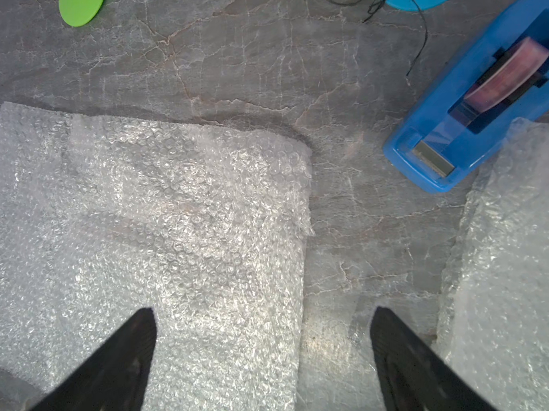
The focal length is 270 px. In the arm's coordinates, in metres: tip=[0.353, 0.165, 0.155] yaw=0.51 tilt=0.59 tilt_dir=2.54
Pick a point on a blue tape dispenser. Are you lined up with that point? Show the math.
Blue tape dispenser: pixel (537, 50)
Spot straight below the gripper: (309, 246)
Offset right in the image ≈ 0.128 m
Offset up in the image ≈ 0.115 m
Image right, in the arm's axes = (cos(yaw), sin(yaw)) = (cos(0.51), sin(0.51)) = (0.873, 0.488)
Image up, in the arm's axes = (-sin(yaw), cos(yaw)) = (-0.488, 0.873)
Move = offset right × image right + offset up × image up = 0.128 × (0.873, 0.488) + 0.115 × (-0.488, 0.873) = (0.056, 0.163) m
New position = tip + move = (0.353, 0.165) + (0.056, 0.163) = (0.409, 0.328) m
Distance to move = √(0.056² + 0.163²) = 0.172 m
Lined up (within 0.02 m)? 0.172 ≥ 0.02, so no
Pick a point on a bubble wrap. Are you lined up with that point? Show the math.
Bubble wrap: pixel (139, 213)
Spot straight below the gripper: (309, 246)
Offset right in the image ≈ -0.175 m
Offset up in the image ≈ 0.021 m
Image right, in the arm's axes = (cos(yaw), sin(yaw)) = (cos(0.51), sin(0.51)) = (0.873, 0.488)
Image up, in the arm's axes = (-sin(yaw), cos(yaw)) = (-0.488, 0.873)
Move = offset right × image right + offset up × image up = -0.175 × (0.873, 0.488) + 0.021 × (-0.488, 0.873) = (-0.163, -0.067) m
New position = tip + move = (0.353, 0.165) + (-0.163, -0.067) = (0.190, 0.098) m
Distance to move = √((-0.163)² + (-0.067)²) = 0.176 m
Lined up (within 0.02 m)? 0.176 ≥ 0.02, so no
